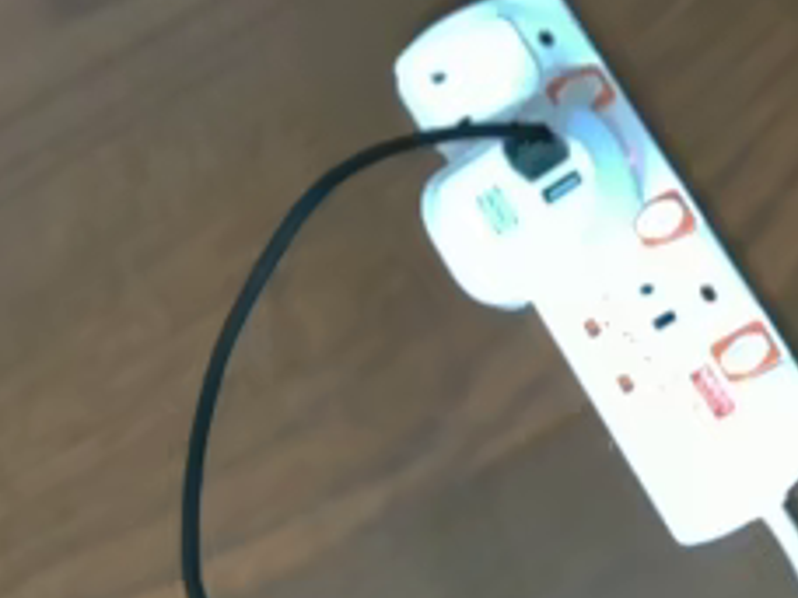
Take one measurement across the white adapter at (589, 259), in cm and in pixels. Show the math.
True size: about 20.7 cm
Edges: (437, 26), (758, 519)
Size in the image = sqrt((758 - 437)^2 + (519 - 26)^2) = 588 px
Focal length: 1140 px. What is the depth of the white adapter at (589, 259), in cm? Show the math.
Depth = focal length * true size / size in the image = 1140 * 20.7 / 588 = 40.1 cm
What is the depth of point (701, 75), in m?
0.423
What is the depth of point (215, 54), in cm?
45.9
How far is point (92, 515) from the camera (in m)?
0.451
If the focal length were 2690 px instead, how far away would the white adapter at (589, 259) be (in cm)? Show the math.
Depth = focal length * true size / size in the image = 2690 * 20.7 / 588 = 94.7 cm
